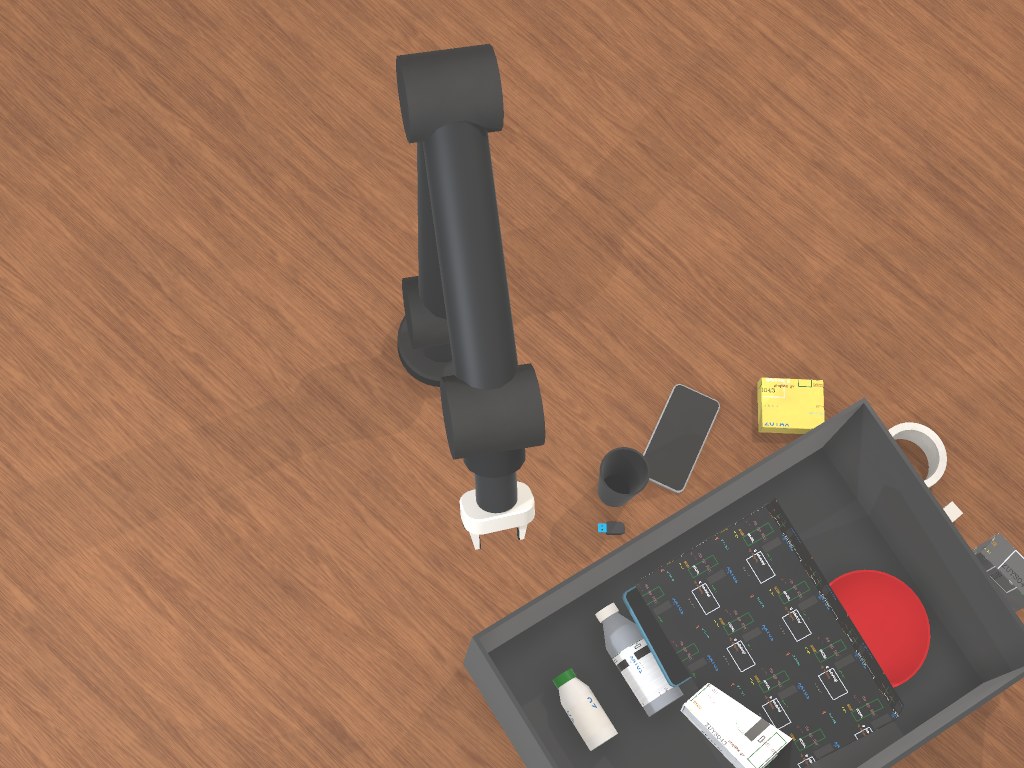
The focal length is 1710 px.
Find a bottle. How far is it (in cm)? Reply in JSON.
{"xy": [636, 661], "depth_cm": 226.2}
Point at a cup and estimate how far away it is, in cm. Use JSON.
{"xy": [622, 476], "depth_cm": 238.8}
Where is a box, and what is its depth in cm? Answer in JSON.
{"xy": [772, 636], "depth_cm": 213.3}
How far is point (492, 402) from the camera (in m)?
1.899
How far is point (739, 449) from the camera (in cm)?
242.2
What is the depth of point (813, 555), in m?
2.381
